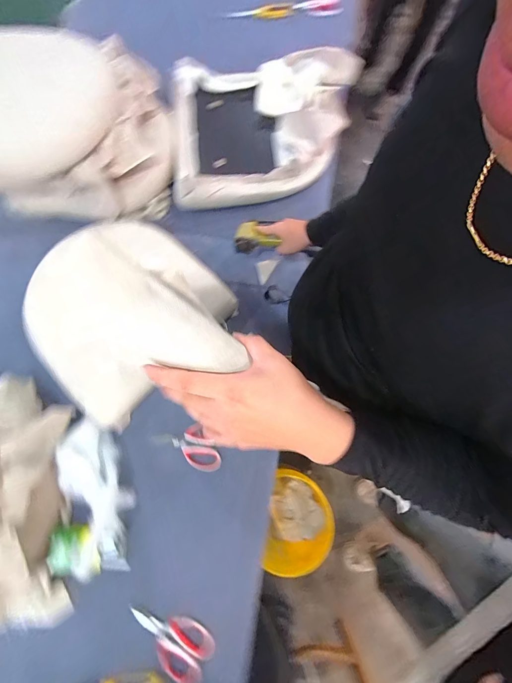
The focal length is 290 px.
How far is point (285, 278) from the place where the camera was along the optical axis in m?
0.803

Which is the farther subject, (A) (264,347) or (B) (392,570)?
(B) (392,570)

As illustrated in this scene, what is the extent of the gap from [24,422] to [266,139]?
0.937 meters

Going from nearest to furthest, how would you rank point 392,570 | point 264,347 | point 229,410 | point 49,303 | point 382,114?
1. point 229,410
2. point 264,347
3. point 49,303
4. point 392,570
5. point 382,114

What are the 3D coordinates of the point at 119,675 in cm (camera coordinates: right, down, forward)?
(-28.7, 70.4, 60.8)

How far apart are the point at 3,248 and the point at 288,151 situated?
883mm

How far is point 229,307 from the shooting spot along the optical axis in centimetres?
73.6

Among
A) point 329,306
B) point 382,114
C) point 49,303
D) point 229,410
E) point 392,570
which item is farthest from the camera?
point 382,114

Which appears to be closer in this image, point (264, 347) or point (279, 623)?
point (264, 347)

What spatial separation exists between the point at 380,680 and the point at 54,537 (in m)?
1.290

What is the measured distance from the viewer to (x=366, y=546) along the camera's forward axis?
1257 millimetres

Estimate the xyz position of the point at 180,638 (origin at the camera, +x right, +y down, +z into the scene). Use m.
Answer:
(-0.160, 0.628, 0.612)

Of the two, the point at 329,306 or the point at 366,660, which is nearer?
the point at 329,306

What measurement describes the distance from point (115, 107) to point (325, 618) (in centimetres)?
195.1

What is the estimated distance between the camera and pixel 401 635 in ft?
3.857

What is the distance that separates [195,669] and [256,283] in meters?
0.871

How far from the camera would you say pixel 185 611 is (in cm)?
65.0

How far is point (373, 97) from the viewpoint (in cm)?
176.3

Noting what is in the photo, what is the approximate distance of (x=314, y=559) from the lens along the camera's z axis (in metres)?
1.023

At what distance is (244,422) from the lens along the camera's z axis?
278 mm

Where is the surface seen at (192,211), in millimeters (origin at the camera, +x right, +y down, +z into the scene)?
(-190, -386, 860)

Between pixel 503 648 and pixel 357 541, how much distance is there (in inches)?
36.68

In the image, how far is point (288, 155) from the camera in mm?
815
